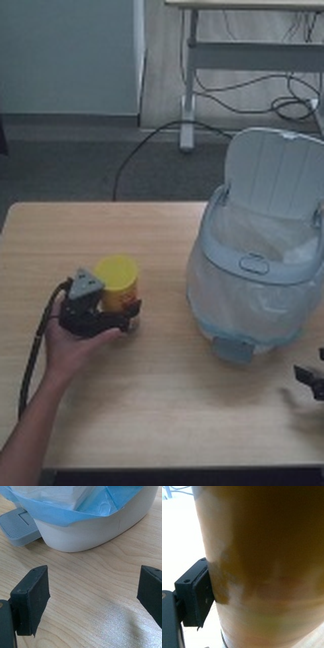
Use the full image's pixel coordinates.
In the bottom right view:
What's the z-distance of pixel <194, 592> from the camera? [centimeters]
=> I'd say 7.6 centimeters.
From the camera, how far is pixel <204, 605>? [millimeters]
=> I'd say 85 millimeters.
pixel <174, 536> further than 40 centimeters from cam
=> No.
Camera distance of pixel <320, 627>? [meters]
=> That's 0.166 meters.
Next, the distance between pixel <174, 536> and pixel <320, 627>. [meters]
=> Roughly 0.263 meters.
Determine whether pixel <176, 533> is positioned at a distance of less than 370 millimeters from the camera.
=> Yes.
